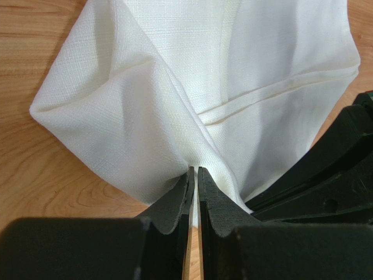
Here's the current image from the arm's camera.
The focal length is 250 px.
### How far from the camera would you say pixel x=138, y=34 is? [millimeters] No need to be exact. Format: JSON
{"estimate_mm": 125}

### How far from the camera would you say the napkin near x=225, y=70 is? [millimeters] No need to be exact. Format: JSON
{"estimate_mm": 171}

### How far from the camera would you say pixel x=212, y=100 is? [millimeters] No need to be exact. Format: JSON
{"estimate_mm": 169}

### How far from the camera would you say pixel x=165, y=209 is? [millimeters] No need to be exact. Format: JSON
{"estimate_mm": 86}

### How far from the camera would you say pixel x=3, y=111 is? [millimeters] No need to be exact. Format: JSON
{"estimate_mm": 105}

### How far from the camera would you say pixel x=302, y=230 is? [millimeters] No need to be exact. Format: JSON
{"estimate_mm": 32}

